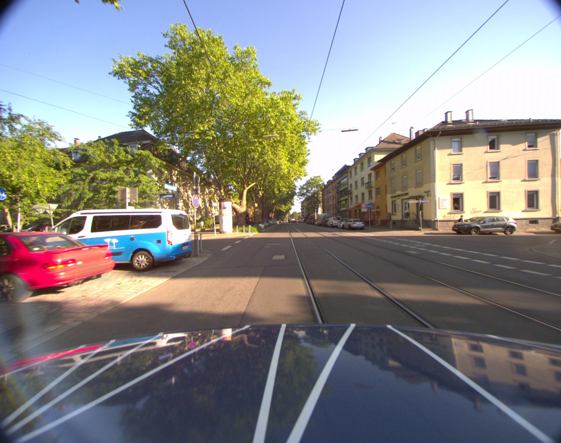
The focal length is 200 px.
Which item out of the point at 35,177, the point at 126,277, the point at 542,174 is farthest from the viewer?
the point at 542,174

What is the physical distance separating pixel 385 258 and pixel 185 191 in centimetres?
3548

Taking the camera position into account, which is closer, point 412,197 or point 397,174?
point 412,197

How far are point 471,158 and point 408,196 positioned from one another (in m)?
6.65

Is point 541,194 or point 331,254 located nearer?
point 331,254

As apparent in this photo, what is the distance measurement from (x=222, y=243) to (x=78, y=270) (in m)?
10.4

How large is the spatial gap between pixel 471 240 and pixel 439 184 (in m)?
9.51

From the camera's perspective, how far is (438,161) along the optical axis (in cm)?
2048

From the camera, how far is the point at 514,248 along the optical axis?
34.0 feet

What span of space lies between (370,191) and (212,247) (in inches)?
1318

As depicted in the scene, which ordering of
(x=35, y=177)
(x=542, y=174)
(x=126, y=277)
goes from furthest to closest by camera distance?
(x=542, y=174)
(x=35, y=177)
(x=126, y=277)

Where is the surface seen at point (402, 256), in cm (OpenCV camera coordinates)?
(508, 147, 840)

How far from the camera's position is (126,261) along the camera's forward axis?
6.67 m

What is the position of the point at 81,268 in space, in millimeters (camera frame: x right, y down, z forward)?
(-4532, 1082, 4737)

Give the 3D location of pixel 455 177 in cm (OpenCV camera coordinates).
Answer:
(1793, -452, 2056)

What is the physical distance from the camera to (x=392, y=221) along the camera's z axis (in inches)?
1111

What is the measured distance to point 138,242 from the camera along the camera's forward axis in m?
6.68

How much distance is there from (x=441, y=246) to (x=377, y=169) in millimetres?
26053

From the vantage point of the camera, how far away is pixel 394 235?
18.1m

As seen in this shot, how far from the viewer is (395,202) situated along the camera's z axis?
91.0ft

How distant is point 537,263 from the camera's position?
22.5 ft

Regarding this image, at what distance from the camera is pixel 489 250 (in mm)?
9874

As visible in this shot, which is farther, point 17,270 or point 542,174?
point 542,174
